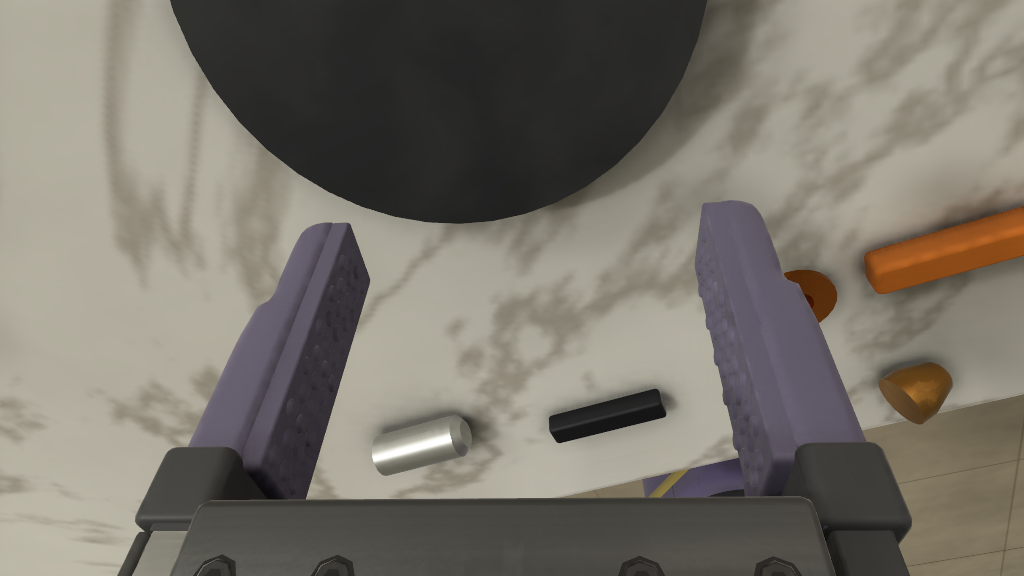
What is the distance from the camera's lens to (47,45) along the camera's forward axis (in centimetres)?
20.9

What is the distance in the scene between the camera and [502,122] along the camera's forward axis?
19.8cm

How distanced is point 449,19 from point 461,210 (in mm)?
66

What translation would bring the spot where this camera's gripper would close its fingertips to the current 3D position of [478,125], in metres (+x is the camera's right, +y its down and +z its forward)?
(-0.013, -0.042, 0.068)

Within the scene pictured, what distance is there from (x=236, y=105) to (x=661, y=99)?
0.432 ft

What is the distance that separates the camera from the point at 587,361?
1.014ft

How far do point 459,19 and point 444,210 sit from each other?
6.7cm

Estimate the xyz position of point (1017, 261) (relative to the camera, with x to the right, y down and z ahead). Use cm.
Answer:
(21.3, -1.1, 26.7)

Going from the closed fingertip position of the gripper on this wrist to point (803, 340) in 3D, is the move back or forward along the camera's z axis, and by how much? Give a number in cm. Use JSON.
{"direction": "back", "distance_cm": 3.7}

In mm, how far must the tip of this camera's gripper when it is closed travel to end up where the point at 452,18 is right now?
82

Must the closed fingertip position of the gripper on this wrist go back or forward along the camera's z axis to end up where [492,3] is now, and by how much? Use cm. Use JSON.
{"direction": "forward", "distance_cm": 4.3}

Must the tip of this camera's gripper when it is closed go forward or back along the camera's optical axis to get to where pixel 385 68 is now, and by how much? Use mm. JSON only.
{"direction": "forward", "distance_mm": 55}

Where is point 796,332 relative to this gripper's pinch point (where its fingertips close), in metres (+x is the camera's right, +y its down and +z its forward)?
(0.040, 0.016, -0.036)

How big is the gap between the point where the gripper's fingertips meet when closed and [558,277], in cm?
14.5

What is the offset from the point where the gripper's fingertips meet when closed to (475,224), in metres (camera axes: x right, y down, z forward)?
(-0.017, -0.016, 0.126)

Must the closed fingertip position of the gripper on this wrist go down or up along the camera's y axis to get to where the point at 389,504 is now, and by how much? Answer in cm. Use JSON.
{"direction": "down", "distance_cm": 3.3}

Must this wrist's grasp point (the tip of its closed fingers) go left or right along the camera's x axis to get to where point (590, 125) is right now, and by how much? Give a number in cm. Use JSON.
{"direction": "right", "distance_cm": 2.2}

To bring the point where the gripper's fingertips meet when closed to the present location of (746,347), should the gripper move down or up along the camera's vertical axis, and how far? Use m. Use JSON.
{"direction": "down", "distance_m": 0.018}

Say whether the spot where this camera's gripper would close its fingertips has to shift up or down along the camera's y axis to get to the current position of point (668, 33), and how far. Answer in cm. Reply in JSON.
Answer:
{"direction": "up", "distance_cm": 6.4}

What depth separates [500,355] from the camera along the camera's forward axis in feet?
1.006
